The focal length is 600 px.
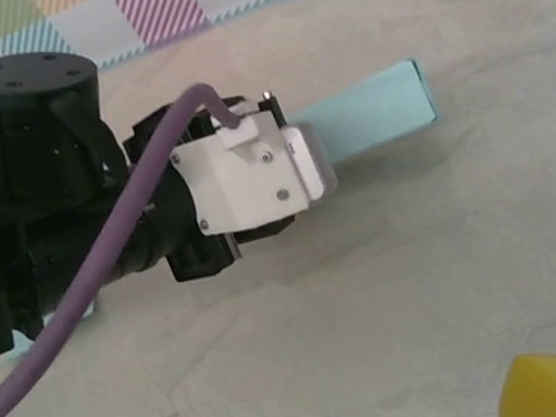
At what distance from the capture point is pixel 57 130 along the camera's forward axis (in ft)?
0.81

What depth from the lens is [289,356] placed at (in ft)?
1.37

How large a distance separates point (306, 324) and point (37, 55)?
0.25m

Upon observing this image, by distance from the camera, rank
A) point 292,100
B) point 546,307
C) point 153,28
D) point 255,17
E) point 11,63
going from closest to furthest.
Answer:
point 11,63 < point 546,307 < point 292,100 < point 255,17 < point 153,28

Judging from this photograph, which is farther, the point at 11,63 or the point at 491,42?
the point at 491,42

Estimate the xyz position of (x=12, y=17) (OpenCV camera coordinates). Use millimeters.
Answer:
(-318, -230, 671)

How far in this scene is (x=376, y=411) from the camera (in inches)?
14.87

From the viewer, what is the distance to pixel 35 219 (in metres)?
0.27

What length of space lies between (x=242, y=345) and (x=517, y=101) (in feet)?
0.88

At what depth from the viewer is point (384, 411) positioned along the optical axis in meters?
0.38

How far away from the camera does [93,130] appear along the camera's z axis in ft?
0.85

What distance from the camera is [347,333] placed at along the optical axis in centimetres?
41.1

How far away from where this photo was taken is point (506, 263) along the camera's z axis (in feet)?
1.31

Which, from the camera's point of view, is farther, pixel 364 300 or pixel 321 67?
pixel 321 67

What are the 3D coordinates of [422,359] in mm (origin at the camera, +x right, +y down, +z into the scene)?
(85, 90, 385)

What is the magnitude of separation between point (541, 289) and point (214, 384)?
0.22m

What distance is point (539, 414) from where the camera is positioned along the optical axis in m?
0.09

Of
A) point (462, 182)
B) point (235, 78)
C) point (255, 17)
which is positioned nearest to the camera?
point (462, 182)

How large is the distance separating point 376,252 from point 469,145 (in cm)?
10.6

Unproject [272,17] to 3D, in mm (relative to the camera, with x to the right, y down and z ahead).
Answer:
(-6, -204, 635)

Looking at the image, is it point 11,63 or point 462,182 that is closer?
point 11,63

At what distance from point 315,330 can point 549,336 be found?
13.7cm

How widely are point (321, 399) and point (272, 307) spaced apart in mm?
75
